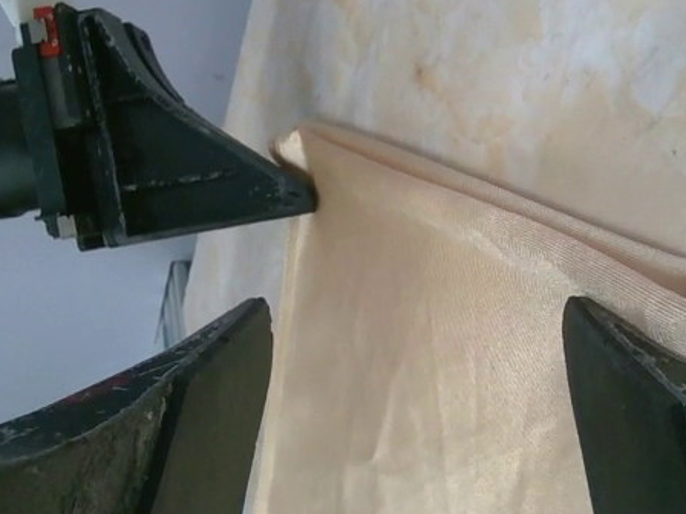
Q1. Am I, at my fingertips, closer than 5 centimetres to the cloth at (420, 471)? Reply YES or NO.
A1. NO

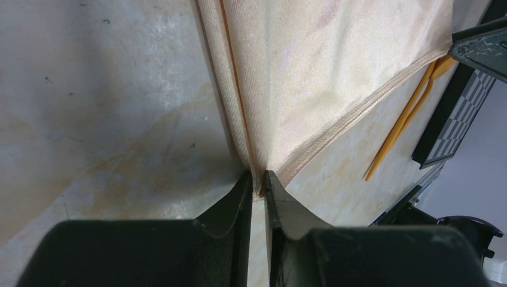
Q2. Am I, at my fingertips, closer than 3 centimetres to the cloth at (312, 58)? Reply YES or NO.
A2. NO

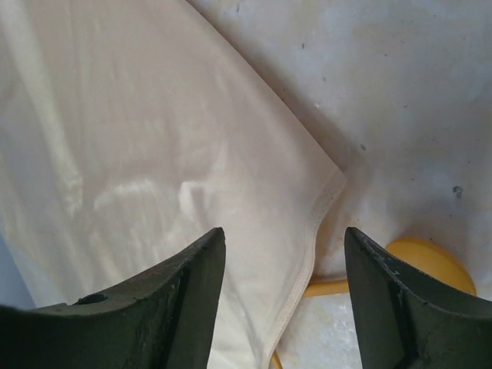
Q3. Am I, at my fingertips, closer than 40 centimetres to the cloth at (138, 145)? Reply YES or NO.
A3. YES

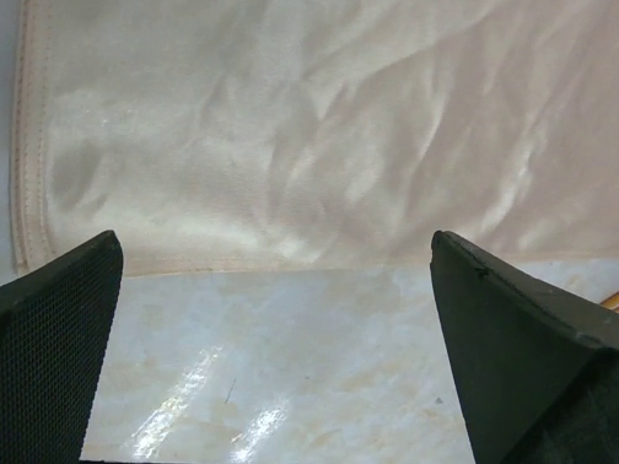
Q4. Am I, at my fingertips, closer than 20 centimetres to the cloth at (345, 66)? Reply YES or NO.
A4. YES

